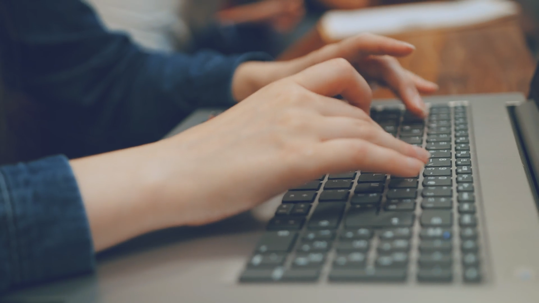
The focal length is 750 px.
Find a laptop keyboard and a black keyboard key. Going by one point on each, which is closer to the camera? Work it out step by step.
Laptop keyboard: pixel (381, 217), depth: about 37.6 cm
Black keyboard key: pixel (368, 275), depth: about 33.7 cm
Compare the depths: 33.7 < 37.6
Answer: black keyboard key
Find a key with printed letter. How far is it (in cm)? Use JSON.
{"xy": [326, 216], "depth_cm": 38.6}
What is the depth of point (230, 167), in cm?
39.4
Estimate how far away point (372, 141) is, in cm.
41.2
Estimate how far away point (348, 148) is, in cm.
39.5
